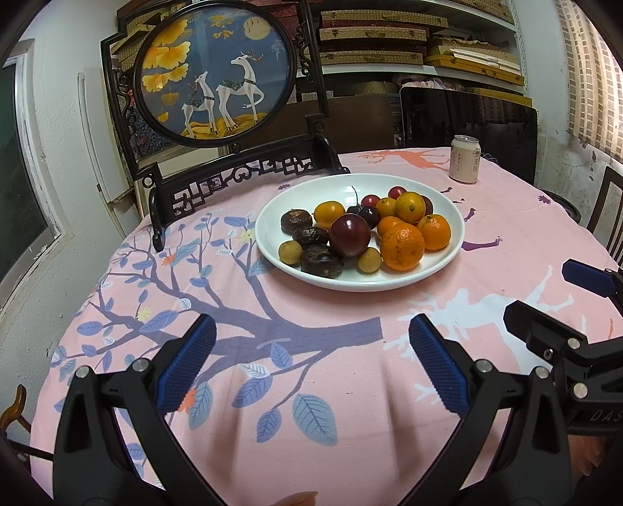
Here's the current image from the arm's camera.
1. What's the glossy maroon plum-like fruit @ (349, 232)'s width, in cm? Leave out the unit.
3.9
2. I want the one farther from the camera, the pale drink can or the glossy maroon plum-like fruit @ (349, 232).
pale drink can
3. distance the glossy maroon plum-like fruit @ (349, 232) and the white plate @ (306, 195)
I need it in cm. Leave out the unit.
16.8
